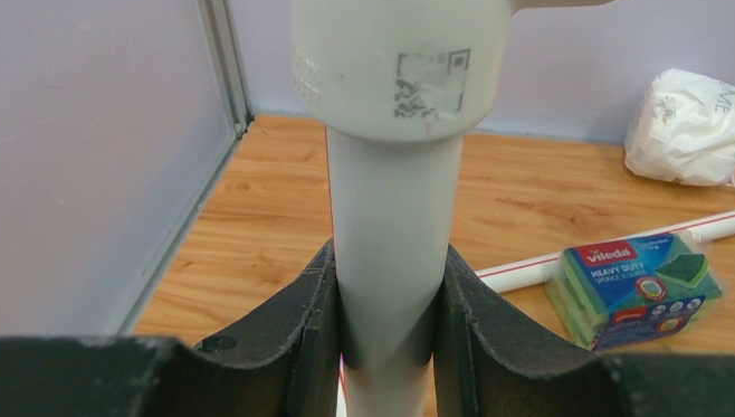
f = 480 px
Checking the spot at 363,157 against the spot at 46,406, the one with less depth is the spot at 46,406.
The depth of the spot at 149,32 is 51 centimeters.
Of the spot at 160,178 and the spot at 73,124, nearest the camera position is the spot at 73,124.
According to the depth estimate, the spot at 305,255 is 51 centimeters from the camera.
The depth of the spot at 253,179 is 59 centimeters.
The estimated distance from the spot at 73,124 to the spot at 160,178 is 14 centimeters.
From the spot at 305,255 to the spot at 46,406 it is 48 centimeters.
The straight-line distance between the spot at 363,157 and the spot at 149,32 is 52 centimeters.
